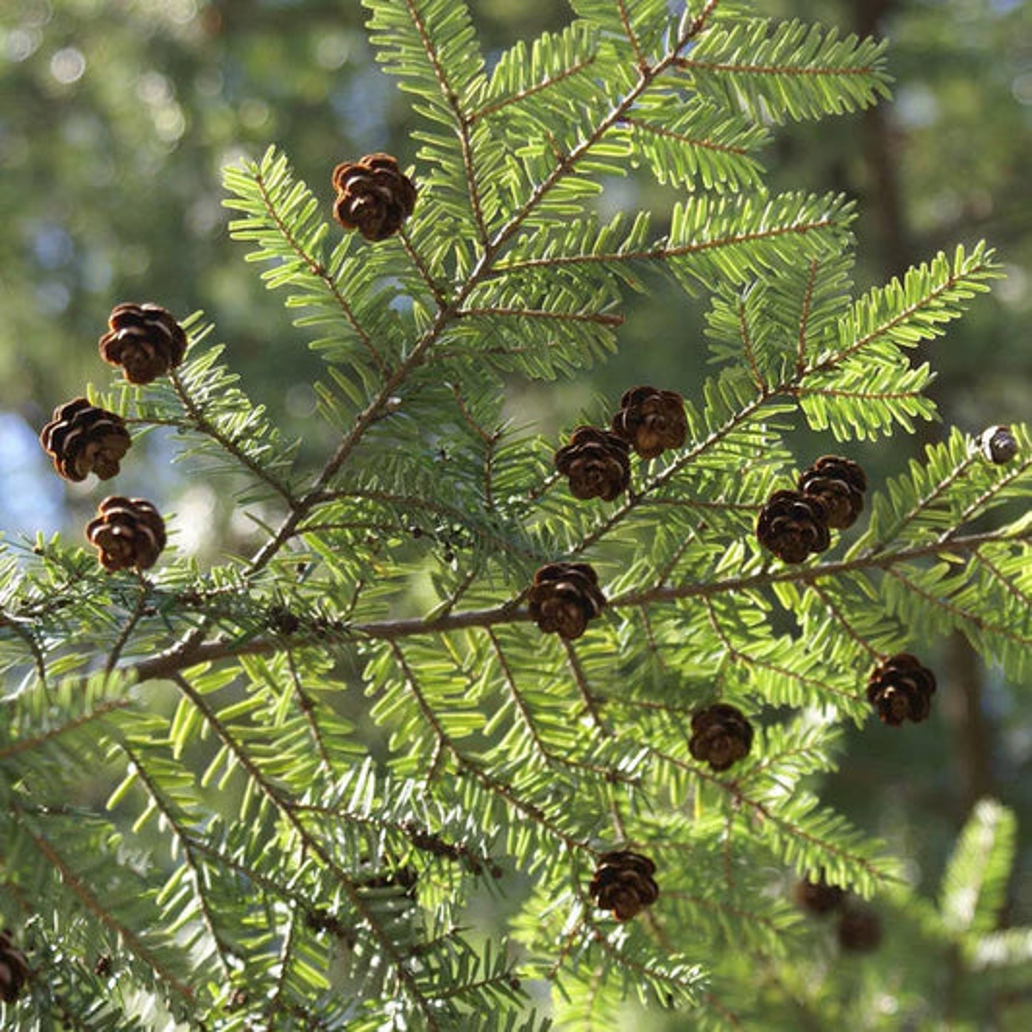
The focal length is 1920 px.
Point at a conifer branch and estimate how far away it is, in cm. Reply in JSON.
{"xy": [519, 614], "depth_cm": 40.9}
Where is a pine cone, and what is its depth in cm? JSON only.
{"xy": [86, 440], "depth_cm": 37.6}
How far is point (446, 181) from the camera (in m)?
0.395
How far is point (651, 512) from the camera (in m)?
0.414
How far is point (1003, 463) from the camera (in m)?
0.414
